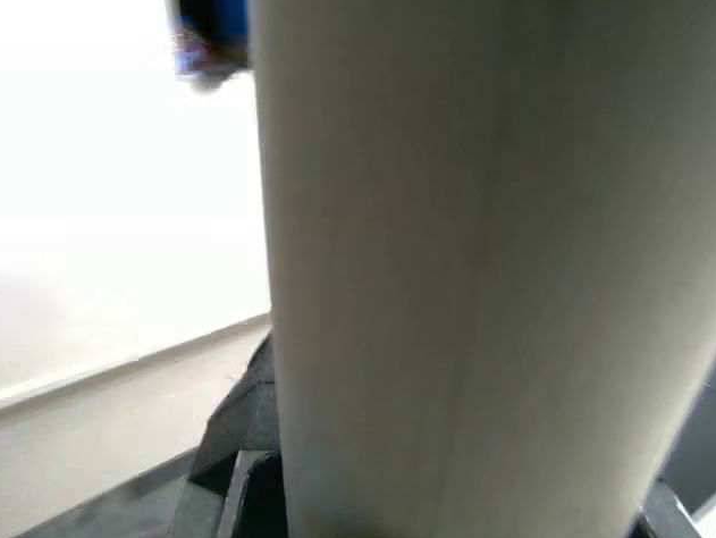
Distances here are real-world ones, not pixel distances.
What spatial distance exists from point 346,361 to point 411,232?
18 millimetres

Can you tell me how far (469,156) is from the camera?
0.043 m

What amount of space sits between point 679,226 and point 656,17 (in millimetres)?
19

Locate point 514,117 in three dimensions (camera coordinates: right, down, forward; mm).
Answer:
(14, -14, 42)

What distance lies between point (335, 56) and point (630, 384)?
0.045 m

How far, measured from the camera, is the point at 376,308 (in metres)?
0.049

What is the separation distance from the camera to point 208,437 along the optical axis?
0.070 m

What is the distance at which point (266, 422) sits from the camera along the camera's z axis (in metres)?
0.070

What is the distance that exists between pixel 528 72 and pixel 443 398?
0.033 meters

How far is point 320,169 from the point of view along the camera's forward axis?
48mm

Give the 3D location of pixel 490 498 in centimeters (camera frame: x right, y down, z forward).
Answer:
(1.6, 2.8, 5.6)

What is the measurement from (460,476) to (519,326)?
0.070 feet

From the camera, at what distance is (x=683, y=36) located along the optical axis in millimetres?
38

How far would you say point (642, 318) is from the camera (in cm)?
4.6

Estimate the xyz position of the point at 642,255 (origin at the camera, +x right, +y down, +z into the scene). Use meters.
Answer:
(0.027, -0.001, 0.045)

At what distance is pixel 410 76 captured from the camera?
0.043m

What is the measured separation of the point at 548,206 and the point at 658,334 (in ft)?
0.060

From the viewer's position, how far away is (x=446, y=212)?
0.146ft
